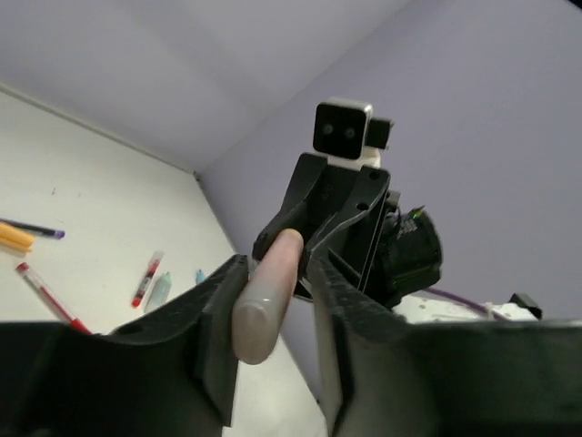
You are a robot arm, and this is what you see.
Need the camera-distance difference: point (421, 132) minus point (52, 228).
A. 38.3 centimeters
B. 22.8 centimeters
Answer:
A
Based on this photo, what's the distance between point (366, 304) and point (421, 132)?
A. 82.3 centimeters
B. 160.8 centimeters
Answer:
A
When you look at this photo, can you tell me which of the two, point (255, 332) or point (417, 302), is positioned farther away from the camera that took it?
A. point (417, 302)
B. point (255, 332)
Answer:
A
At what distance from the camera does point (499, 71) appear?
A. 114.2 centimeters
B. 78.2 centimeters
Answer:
B
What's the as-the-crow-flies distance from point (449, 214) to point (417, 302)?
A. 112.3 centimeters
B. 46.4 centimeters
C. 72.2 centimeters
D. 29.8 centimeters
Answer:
B
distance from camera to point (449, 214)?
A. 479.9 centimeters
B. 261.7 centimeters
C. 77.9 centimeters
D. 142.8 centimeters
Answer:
C
